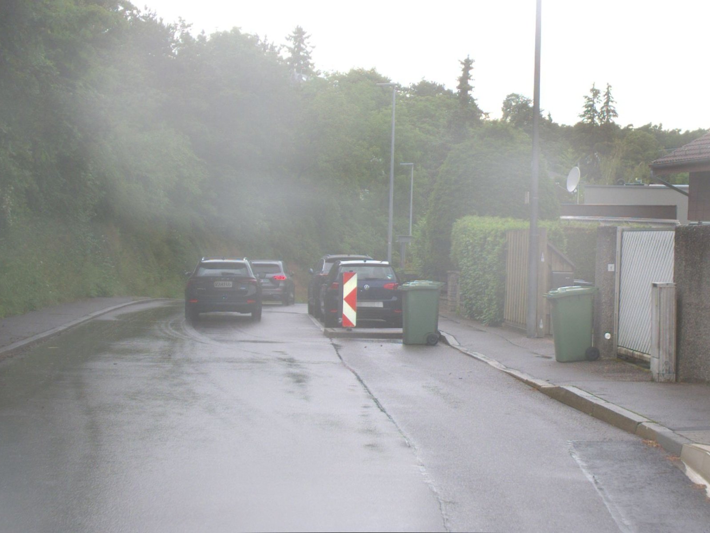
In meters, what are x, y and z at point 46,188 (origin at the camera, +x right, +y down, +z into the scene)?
(-8.34, -2.11, 41.13)

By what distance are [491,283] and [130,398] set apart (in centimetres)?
1646

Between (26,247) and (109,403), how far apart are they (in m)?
21.7

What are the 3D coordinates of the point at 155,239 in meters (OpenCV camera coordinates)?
(-8.91, -1.19, 67.73)

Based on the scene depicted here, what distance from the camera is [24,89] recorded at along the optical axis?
2328 centimetres

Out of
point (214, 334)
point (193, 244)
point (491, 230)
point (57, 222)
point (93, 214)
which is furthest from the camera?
point (193, 244)

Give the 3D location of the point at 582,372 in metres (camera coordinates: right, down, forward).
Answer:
(2.93, 1.35, 19.54)

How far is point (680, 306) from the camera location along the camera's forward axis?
17516 mm

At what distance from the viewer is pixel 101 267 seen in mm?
47640

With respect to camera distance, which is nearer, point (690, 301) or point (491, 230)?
point (690, 301)

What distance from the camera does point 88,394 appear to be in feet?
53.6

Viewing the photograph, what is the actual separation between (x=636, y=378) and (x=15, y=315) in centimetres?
1627

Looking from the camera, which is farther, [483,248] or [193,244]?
[193,244]

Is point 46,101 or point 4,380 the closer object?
point 4,380

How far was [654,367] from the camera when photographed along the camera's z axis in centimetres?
2002

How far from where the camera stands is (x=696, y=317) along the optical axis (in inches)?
691

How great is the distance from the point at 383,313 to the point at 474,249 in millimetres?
3153

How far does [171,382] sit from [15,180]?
57.2ft

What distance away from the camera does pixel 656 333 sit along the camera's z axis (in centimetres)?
2037

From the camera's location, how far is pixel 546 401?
54.2 feet

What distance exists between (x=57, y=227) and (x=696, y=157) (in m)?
17.7

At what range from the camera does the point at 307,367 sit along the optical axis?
1102 inches

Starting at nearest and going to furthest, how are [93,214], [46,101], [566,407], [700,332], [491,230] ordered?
[566,407]
[700,332]
[46,101]
[491,230]
[93,214]
